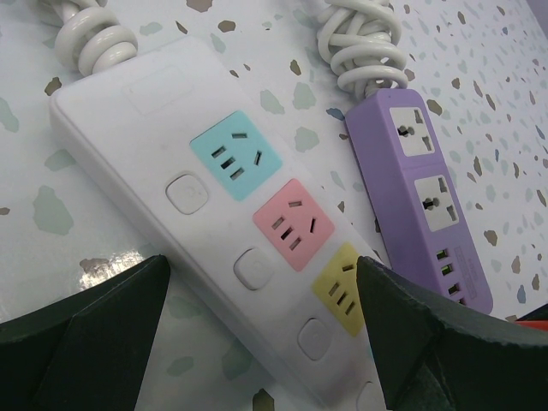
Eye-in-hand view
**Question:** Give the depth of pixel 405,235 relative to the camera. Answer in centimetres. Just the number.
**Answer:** 20.9

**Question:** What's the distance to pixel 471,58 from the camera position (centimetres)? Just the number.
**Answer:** 37.6

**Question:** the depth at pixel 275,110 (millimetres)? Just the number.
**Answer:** 212

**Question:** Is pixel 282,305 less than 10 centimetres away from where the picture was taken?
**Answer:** no

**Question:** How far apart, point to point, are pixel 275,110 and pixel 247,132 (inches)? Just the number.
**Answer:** 2.5

